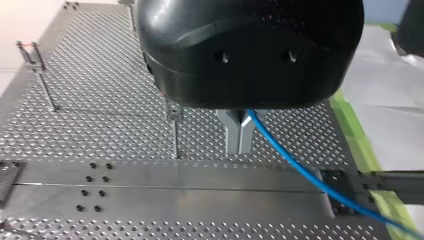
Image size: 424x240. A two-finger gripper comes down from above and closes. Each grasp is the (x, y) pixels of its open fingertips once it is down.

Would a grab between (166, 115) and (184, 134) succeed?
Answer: No

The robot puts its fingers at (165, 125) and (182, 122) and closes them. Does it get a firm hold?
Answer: Yes

